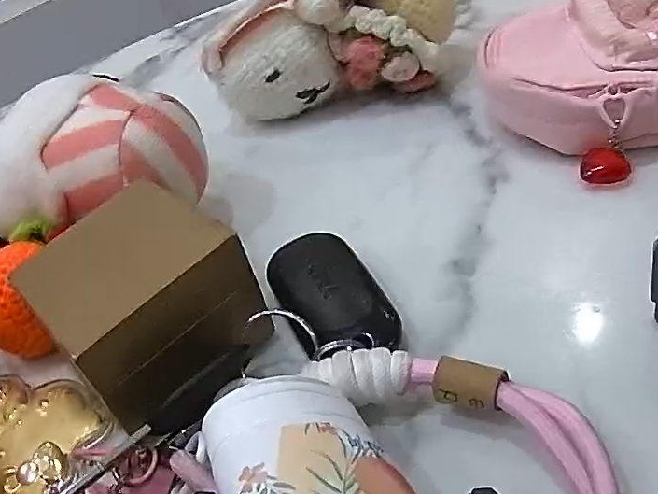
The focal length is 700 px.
Query: If this photo were flipped vertically, which side would the pink cloth at 603,68 be on, right or left? Return JSON.
Result: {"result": "right"}
Query: Splitting the photo down the middle, which half would be safe to throw away if the orange knitted ball is needed, left or right? Return JSON.
Result: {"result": "right"}
